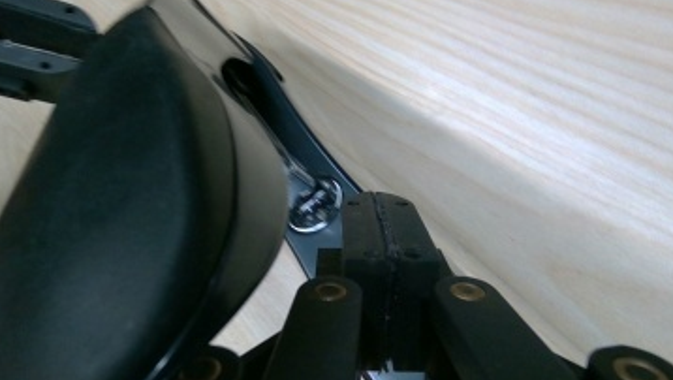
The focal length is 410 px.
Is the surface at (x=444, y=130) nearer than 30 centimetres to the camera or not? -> yes
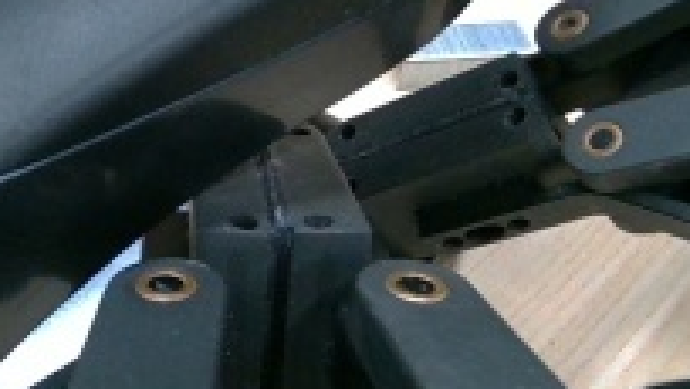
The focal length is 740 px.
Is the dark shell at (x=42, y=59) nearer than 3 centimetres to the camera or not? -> no
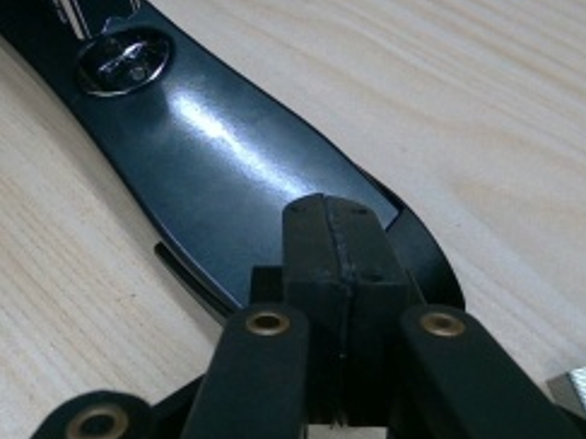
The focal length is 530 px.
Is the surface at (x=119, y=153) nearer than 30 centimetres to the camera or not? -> yes
